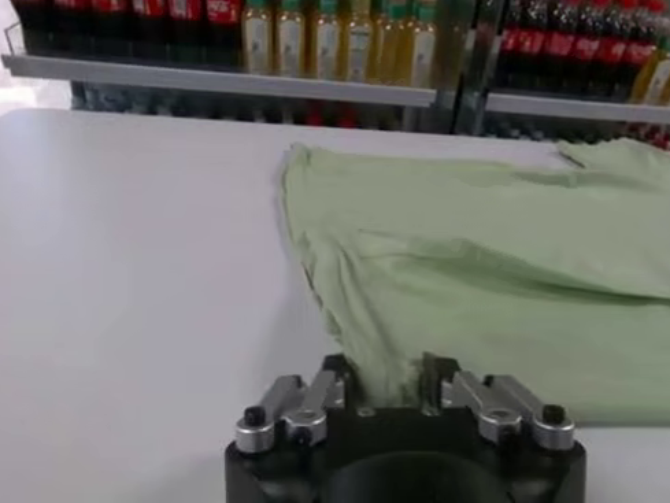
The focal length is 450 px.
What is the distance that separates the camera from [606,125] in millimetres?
1352

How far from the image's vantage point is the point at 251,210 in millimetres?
363

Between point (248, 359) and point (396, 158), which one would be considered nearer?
point (248, 359)

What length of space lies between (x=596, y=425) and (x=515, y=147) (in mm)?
406

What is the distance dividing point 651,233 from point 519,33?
798mm

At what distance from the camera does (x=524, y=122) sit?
4.301 ft

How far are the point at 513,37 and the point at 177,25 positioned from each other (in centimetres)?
73.3

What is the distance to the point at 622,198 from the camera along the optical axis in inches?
17.54

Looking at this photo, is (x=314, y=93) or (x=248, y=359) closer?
(x=248, y=359)

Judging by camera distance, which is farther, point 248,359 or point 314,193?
point 314,193

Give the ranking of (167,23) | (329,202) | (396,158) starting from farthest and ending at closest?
(167,23), (396,158), (329,202)

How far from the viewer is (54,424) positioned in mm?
198

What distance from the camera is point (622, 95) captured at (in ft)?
3.69

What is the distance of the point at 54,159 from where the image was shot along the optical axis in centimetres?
40.5

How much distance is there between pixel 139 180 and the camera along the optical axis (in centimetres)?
38.7

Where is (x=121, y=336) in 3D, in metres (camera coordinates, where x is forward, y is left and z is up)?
(0.243, 0.112, -0.045)

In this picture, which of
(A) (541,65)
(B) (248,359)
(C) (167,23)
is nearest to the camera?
(B) (248,359)

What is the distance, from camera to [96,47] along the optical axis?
0.96 metres

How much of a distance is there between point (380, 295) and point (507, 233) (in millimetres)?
148

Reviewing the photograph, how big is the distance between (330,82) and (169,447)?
93.6 cm

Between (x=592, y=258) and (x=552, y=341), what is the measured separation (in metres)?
0.11

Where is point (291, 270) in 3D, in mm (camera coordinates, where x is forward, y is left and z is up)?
(303, 29, -13)

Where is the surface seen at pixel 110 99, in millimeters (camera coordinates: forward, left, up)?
(1189, 572, 388)
